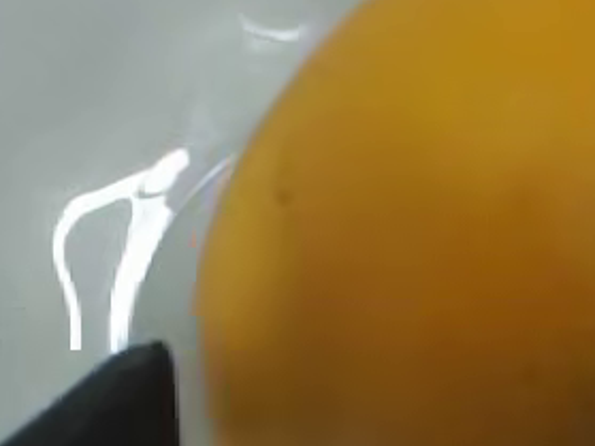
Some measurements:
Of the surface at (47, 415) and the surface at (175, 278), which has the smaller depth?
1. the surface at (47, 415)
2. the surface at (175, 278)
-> 1
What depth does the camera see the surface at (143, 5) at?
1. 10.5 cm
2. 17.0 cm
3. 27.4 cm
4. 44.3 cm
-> 2
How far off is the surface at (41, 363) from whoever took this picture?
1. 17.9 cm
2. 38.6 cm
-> 1
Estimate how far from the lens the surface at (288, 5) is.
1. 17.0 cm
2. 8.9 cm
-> 1
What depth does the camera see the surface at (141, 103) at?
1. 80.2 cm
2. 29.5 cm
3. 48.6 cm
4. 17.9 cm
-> 4
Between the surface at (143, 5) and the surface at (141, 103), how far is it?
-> 1.7 cm.
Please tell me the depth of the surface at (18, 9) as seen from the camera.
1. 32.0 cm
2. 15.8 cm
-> 2
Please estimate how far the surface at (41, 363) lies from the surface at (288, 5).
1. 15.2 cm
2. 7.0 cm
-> 2
